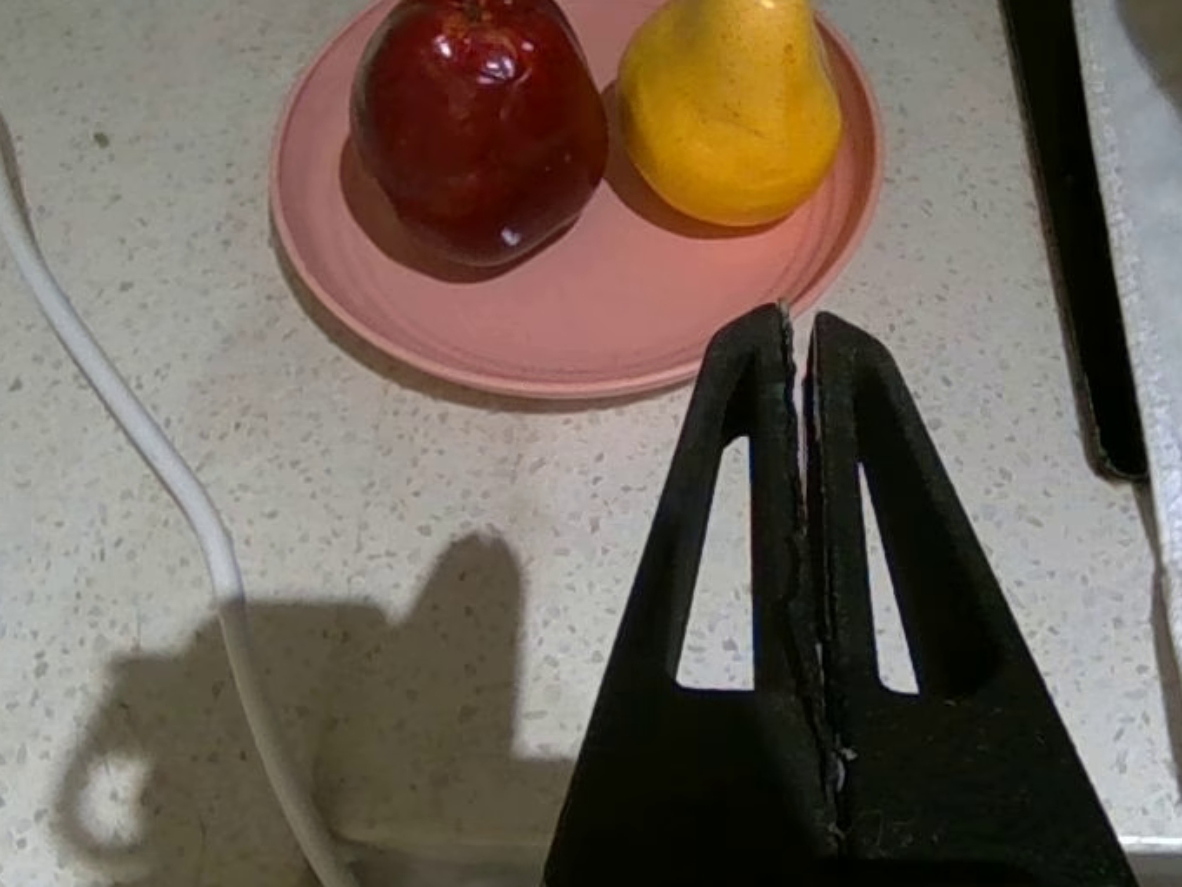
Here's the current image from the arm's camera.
Operator: If a tracker's offset is estimated x minus true x (rightward positive), and it put the estimate on the pear when the truth was the apple, is the offset negative or positive?
Robot: positive
Operator: Would the left-right distance between the pear and the apple start shrinking if the pear rolled toward the left of the picture?
Robot: yes
